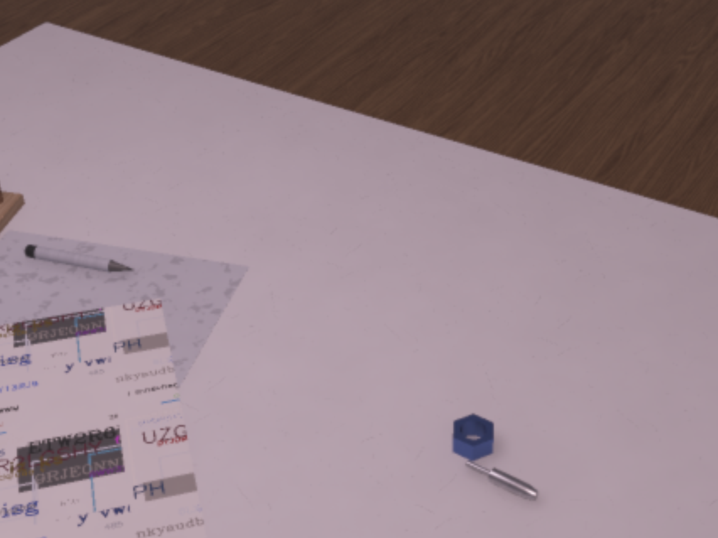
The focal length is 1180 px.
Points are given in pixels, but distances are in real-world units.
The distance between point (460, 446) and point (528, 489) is 5 cm.
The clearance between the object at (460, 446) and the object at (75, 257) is 29 cm.
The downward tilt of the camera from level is 37°.
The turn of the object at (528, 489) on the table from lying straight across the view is 35°.
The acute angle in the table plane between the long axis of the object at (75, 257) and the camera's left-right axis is 18°.
